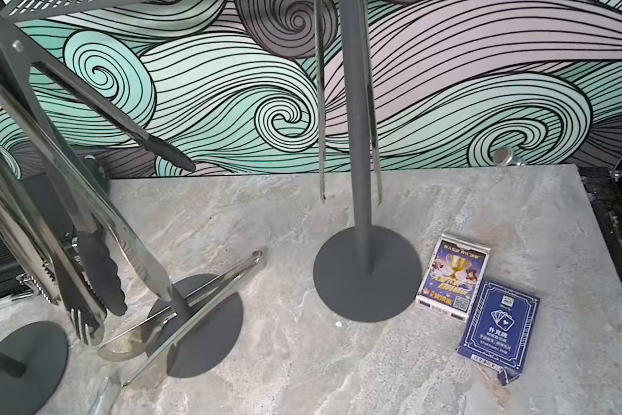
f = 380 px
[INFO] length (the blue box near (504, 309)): 3.7 inches
